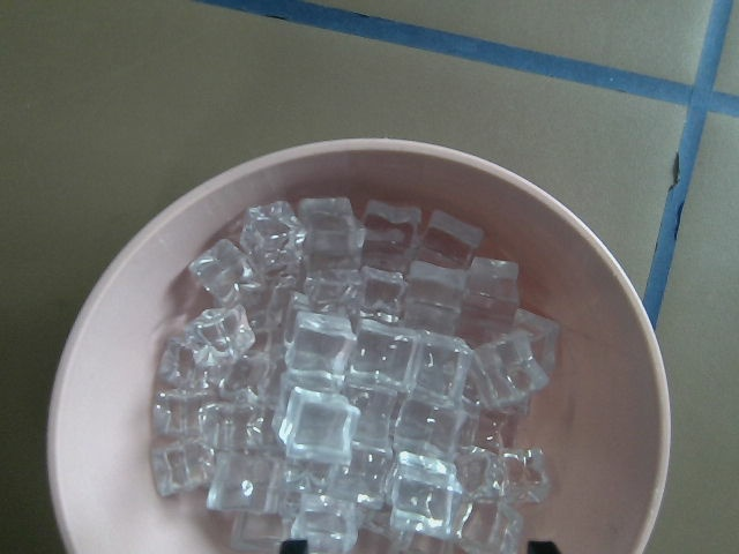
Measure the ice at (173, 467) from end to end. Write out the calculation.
Real size ≈ 2.4 cm
Endpoints: (153, 472), (212, 459)
Size in pixels = √((212 − 153)² + (472 − 459)²) = 60 px
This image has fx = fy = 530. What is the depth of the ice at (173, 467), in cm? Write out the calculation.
Distance from the camera = focal length × real size ÷ size in pixels = 530 × 2.4 ÷ 60 = 21.2 cm
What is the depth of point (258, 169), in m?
0.161
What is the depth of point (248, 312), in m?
0.214
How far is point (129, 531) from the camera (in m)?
0.198
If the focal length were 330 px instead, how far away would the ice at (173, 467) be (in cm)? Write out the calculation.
Distance from the camera = focal length × real size ÷ size in pixels = 330 × 2.4 ÷ 60 = 13.2 cm
